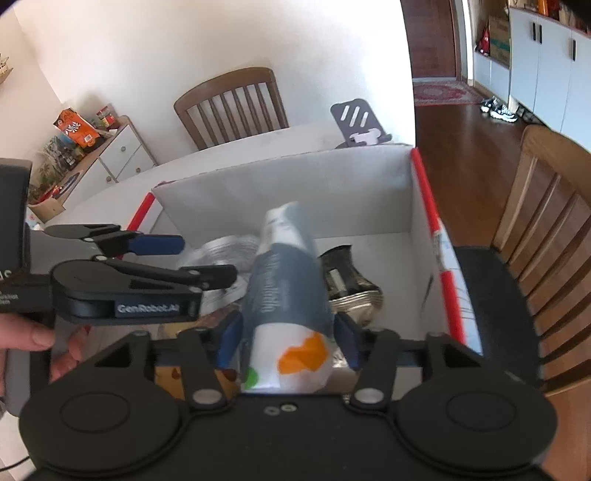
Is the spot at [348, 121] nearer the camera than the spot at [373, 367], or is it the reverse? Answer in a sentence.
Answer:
The spot at [373, 367] is the nearer one.
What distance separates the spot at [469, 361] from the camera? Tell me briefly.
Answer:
2.7 in or so.
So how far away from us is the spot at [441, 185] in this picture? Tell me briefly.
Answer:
50.9 in from the camera.
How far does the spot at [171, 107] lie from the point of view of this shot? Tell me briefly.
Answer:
Depth: 40.8 in.
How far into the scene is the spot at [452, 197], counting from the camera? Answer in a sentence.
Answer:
It's roughly 48.2 in from the lens.
